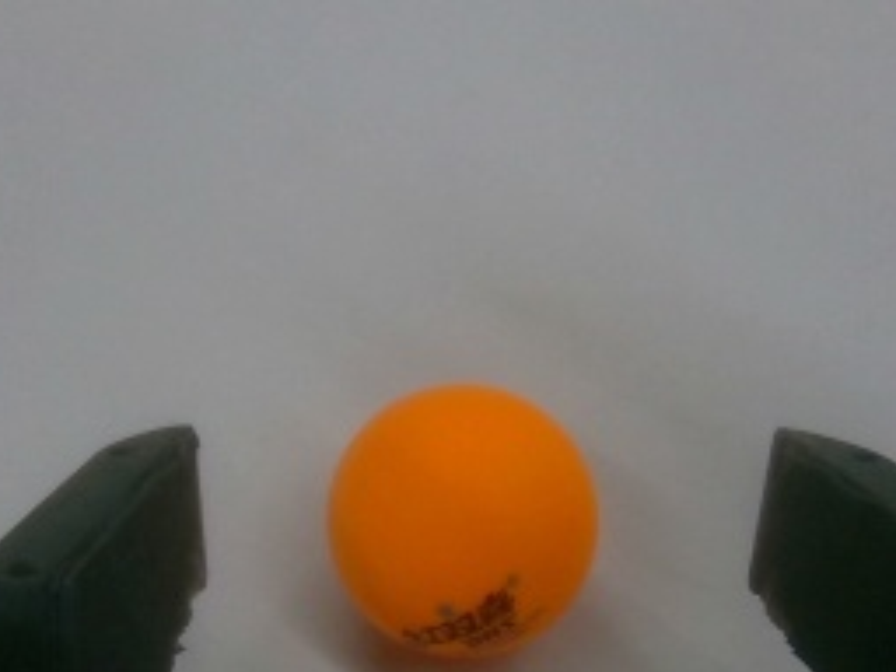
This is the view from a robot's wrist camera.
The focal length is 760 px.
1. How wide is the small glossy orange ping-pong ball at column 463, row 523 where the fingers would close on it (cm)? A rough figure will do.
4 centimeters
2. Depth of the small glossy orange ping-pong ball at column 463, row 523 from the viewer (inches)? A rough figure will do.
4 inches
